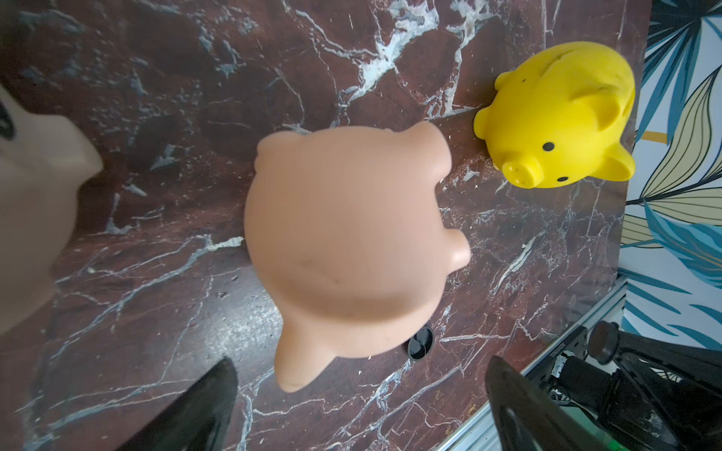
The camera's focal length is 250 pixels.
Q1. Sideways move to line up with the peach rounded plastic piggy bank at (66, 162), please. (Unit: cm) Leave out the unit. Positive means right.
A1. -11.6

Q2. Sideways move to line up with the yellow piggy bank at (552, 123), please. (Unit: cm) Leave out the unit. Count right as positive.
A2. 14.7

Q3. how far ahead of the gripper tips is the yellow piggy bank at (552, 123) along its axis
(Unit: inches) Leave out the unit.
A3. 5.6

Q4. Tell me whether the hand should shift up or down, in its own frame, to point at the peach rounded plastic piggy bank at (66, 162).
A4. up

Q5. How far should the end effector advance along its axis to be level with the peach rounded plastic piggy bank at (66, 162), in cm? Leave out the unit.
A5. 3.7

